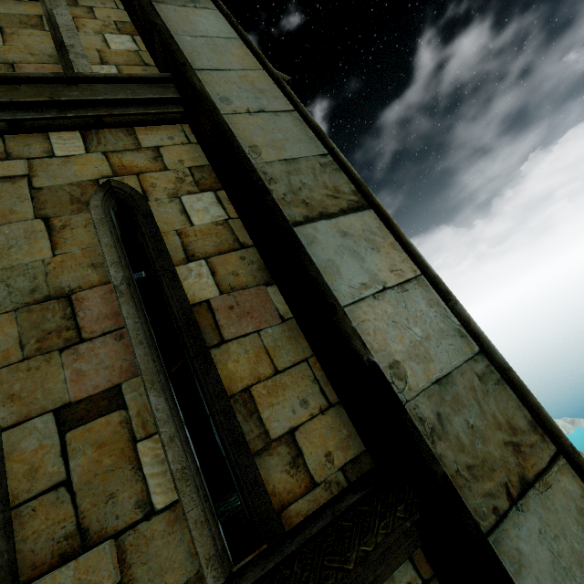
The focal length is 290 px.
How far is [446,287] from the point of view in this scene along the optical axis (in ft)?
5.66

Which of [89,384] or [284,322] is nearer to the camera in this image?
[89,384]

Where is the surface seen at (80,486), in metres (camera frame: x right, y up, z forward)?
(-0.97, -0.89, 1.34)

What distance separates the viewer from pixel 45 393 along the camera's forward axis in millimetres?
1476

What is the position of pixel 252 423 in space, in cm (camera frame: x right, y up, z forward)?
(-22, -74, 164)

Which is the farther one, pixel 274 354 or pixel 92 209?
pixel 92 209

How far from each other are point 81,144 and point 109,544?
2661mm

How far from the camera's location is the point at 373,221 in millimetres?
1915

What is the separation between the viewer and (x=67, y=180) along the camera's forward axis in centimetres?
213

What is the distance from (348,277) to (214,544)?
1.44 metres

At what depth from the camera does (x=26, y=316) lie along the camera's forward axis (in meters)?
1.63

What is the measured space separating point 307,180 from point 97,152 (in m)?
1.74

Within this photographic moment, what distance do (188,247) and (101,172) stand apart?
0.95 metres

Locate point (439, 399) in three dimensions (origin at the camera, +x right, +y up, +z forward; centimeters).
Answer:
(71, -51, 140)

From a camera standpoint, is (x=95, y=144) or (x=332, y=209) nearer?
(x=332, y=209)

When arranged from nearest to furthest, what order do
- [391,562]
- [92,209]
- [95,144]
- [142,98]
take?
1. [391,562]
2. [92,209]
3. [95,144]
4. [142,98]

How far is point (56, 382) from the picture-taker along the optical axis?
4.95ft

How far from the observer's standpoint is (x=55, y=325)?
5.38 ft

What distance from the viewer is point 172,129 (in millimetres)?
2686

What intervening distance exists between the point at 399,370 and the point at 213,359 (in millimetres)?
1048

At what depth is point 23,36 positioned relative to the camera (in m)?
2.82

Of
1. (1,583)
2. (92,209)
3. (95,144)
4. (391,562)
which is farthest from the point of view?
(95,144)

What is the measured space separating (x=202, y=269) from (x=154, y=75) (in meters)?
2.04
